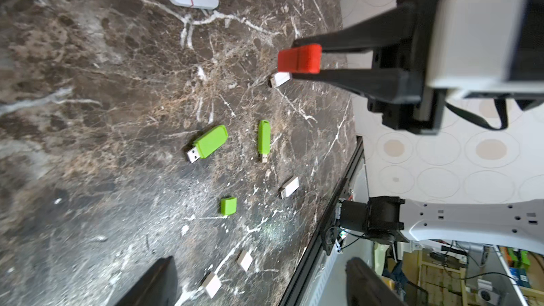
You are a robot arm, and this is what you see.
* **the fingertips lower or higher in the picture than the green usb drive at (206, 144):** lower
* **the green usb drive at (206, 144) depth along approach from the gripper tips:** 14.4 cm
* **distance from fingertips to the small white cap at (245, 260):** 20.8 cm
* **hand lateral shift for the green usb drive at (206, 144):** left 5.4 cm
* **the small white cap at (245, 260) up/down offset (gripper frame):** down 16.3 cm
